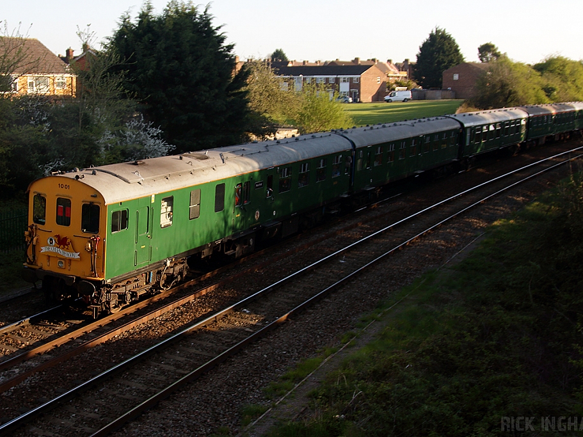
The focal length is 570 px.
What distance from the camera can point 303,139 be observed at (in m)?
20.5

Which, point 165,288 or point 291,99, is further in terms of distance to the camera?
point 291,99

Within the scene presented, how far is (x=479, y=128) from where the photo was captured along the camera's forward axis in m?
33.2

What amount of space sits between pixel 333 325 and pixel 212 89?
1856 cm

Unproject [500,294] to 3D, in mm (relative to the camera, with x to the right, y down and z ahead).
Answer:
(4881, 1777, 13512)

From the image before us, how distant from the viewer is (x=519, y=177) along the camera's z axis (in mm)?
29861

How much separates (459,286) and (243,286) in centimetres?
543

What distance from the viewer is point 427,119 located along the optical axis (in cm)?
3080

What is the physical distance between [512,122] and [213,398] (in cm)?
3323

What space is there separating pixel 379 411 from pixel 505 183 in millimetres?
22808

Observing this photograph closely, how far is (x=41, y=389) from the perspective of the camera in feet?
30.4

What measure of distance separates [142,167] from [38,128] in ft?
26.0

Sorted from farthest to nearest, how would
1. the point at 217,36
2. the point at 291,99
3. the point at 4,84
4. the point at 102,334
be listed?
the point at 291,99
the point at 217,36
the point at 4,84
the point at 102,334

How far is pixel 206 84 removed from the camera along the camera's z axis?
27.7m

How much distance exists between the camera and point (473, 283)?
48.1 feet

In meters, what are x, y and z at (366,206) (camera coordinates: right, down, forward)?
(3.16, -0.49, 24.33)

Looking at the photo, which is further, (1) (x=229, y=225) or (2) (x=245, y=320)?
(1) (x=229, y=225)

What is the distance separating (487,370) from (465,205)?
608 inches

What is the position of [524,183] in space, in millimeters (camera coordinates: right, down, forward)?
(11272, -1704, 28054)

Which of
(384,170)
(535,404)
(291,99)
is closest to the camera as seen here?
(535,404)

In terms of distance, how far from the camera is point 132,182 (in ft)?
40.1

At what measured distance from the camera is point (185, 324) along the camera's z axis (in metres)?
12.2
